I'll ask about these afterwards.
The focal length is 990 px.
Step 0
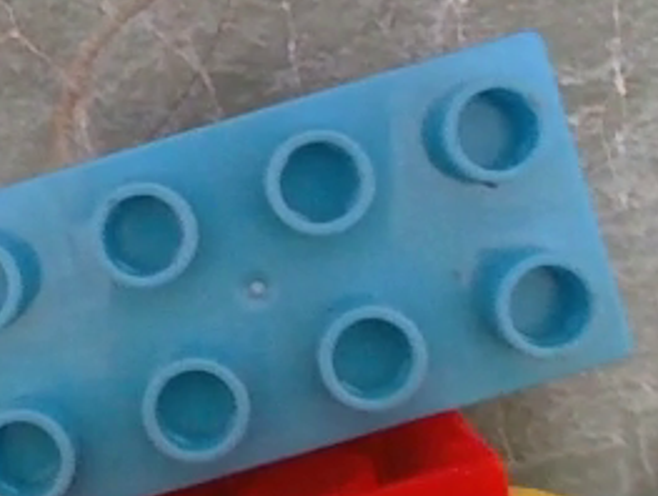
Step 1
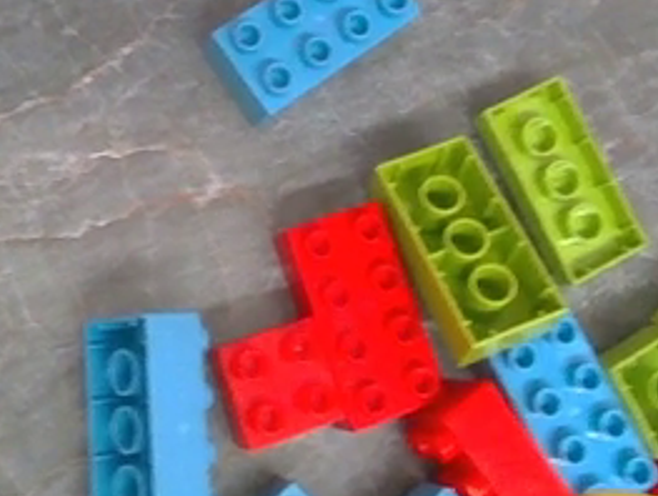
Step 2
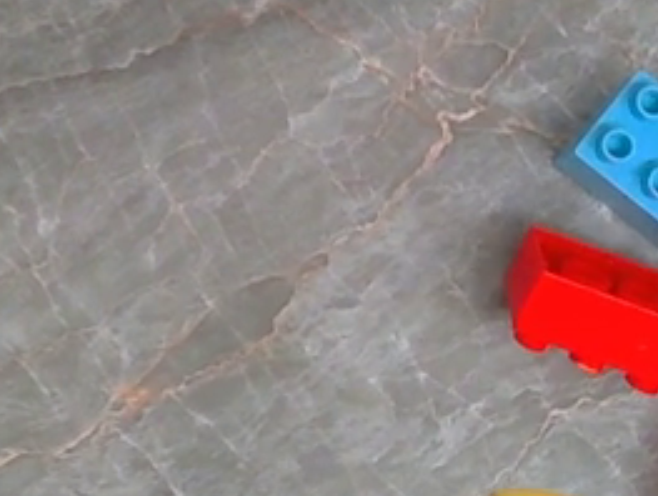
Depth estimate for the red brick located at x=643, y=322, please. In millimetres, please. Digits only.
266
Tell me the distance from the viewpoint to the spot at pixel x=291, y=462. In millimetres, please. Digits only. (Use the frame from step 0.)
90
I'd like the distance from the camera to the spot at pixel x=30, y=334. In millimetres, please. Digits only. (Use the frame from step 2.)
285
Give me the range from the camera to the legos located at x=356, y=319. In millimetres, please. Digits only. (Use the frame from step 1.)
304
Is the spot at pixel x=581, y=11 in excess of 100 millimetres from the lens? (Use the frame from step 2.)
Yes.
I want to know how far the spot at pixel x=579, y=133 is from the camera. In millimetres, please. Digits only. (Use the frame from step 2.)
304
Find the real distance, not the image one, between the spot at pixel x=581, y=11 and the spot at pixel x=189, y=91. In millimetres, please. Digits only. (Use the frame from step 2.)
123
